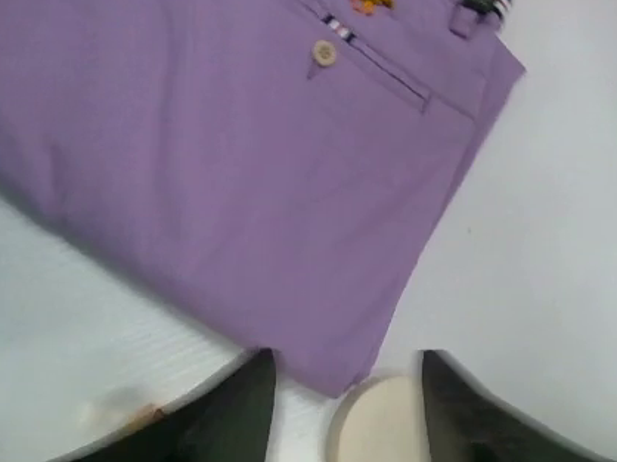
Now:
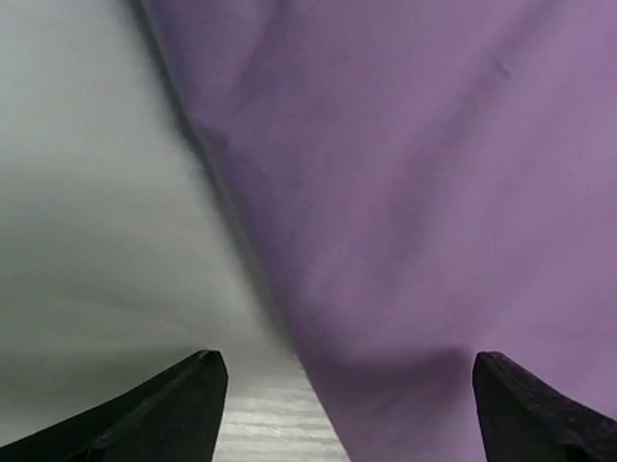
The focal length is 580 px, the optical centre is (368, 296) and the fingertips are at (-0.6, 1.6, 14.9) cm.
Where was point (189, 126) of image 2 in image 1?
[47, 223]
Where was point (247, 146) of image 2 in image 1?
[82, 217]
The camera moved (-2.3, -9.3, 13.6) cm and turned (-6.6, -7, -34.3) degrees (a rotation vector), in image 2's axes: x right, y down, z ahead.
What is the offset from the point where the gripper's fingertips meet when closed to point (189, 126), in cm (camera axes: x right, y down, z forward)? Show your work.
Same point in image 1: (47, 223)
Lens distortion: small
Without the rotation = (47, 223) rotated by (6.6, 7, 34.3) degrees = (233, 16)
Parallax in y = 16 - 126 = -110 px
Pixels from centre = 16 - 296 = -280 px
Depth = (focal length · move down - pixels from centre · move ahead) / parallax = (580 · (-9.3) - (-280) · 13.6) / (-110) = (-5394 - (-3808)) / (-110) = -1586 / (-110) = 14.4 cm
Right of the camera = (x - centre x) · depth / focal length = (189 - 368) · 14.4 / 580 = -4.4 cm
Down from the camera = (y - centre y) · depth / focal length = (126 - 296) · 14.4 / 580 = -4.2 cm
From the fingertips = (right, down, depth) - fingertips = (-4.4, -4.2, 14.4) - (-0.6, 1.6, 14.9) = (-3.8, -5.8, -0.5) cm
Between the fingers? no
